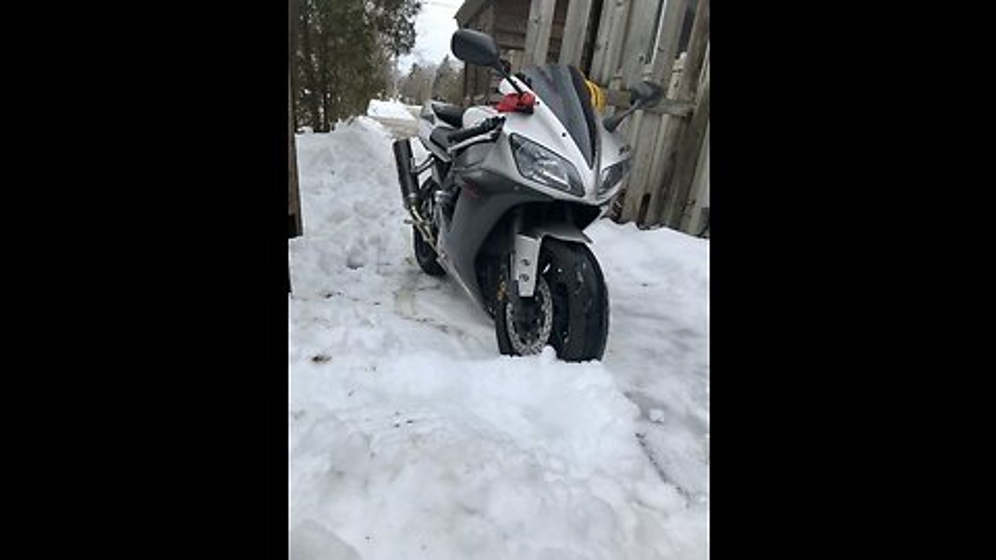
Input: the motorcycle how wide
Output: 0.75 m
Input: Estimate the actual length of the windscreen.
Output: 0.36 m
